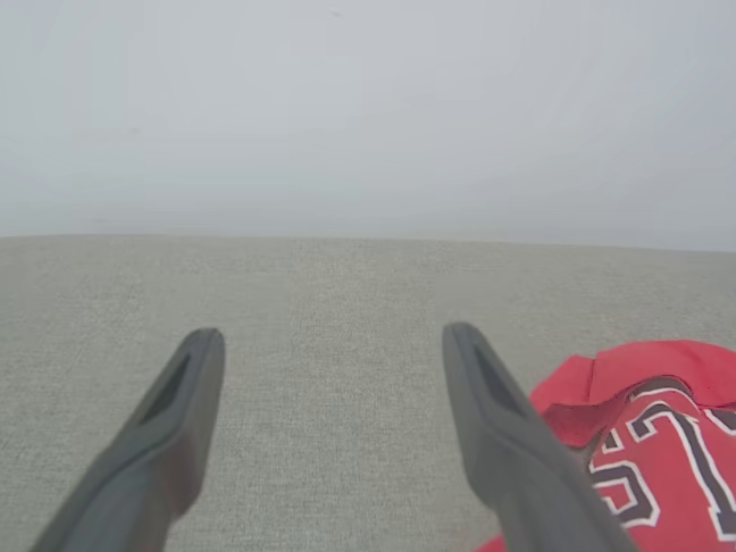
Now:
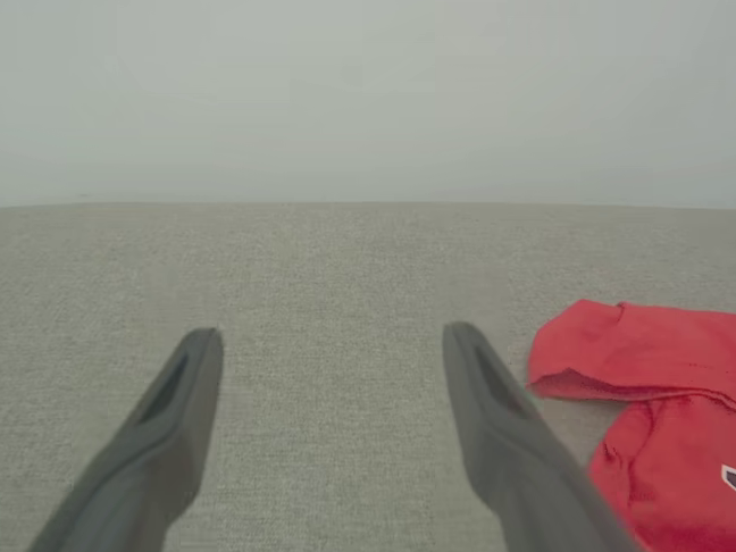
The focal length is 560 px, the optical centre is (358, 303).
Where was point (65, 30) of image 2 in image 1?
[84, 63]
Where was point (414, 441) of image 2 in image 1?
[432, 493]
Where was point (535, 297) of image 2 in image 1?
[545, 344]
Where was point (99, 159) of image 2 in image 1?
[112, 188]
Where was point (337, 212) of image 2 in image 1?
[350, 251]
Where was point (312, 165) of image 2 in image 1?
[322, 198]
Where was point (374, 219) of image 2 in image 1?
[385, 259]
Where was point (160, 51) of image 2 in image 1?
[177, 86]
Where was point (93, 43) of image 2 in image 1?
[111, 76]
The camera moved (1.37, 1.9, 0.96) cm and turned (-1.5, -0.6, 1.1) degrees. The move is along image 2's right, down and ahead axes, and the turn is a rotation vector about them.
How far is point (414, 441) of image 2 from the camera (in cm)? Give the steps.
Same point in image 1: (432, 493)
Lens distortion: small
Corrected for the turn = (432, 493) rotated by (1.5, 0.6, -1.1) degrees = (441, 476)
Parallax in y = 476 - 441 = 35 px
Pixels from centre = 476 - 303 = 173 px
Depth = (focal length × move down - pixels from centre × move ahead) / parallax = (560 × 1.9 - 173 × 0.96) / 35 = (1064 - 166.08) / 35 = 897.92 / 35 = 25.7 cm
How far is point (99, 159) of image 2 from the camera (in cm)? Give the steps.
Same point in image 1: (112, 188)
Lens distortion: small
Corrected for the turn = (112, 188) rotated by (1.5, 0.6, -1.1) degrees = (115, 178)
Parallax in y = 178 - 159 = 19 px
Pixels from centre = 178 - 303 = -125 px
Depth = (focal length × move down - pixels from centre × move ahead) / parallax = (560 × 1.9 - (-125) × 0.96) / 19 = (1064 - (-120)) / 19 = 1184 / 19 = 62.3 cm
